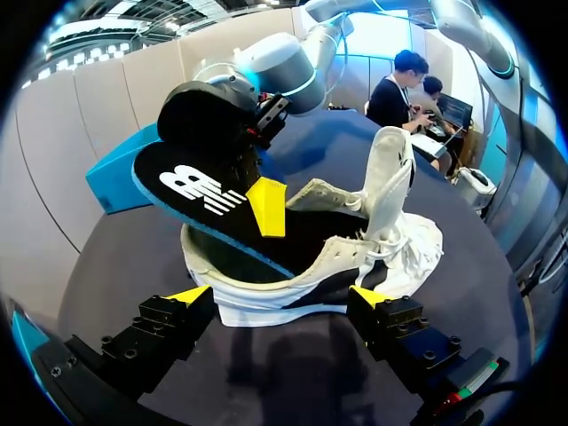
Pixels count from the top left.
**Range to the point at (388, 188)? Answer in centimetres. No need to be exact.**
9 centimetres.

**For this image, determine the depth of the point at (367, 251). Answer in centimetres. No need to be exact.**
13 centimetres.

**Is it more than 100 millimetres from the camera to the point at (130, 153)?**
Yes.

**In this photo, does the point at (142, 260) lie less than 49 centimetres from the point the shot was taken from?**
Yes.

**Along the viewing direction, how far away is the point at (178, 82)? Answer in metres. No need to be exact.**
1.78 metres.

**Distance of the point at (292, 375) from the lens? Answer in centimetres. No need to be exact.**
13 centimetres.

